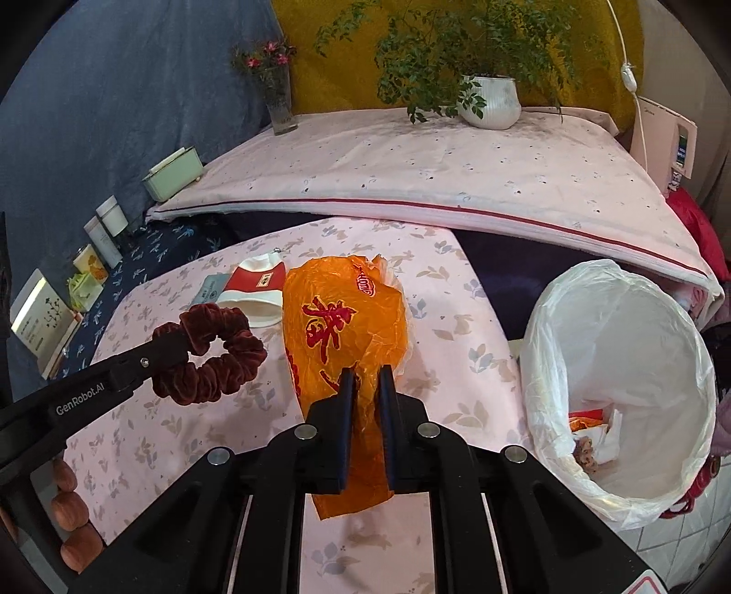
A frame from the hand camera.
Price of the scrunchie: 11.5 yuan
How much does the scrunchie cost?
11.5 yuan

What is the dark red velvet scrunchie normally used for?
It is normally used for tying back hair.

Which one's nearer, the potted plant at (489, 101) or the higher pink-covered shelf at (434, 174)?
higher pink-covered shelf

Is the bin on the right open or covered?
The bin is open at the top.

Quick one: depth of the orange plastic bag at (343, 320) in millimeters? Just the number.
134

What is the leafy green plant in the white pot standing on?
It is standing on the raised surface covered with a pale pink cloth.

